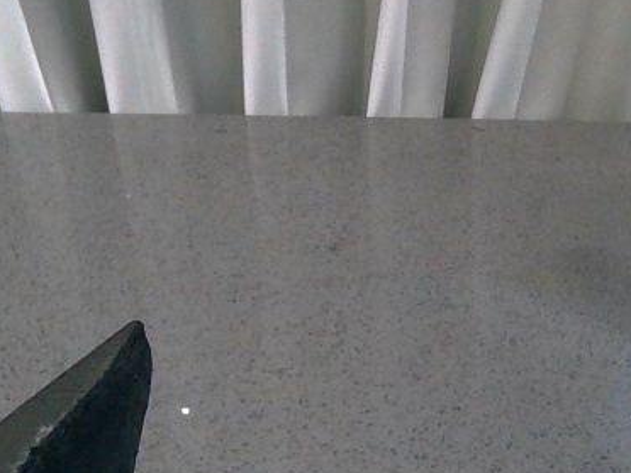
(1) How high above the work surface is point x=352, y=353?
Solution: It's 0.0 centimetres up.
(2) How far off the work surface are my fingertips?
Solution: The tips are 24.7 centimetres up.
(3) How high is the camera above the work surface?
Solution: It's 31.9 centimetres up.
